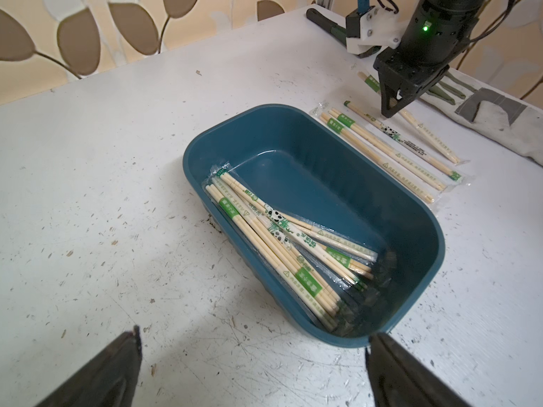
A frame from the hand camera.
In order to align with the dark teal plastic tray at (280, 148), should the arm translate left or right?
Right
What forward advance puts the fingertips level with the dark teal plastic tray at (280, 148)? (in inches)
10.8 in
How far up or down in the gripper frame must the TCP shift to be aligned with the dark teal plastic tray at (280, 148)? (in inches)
Up 0.3 in
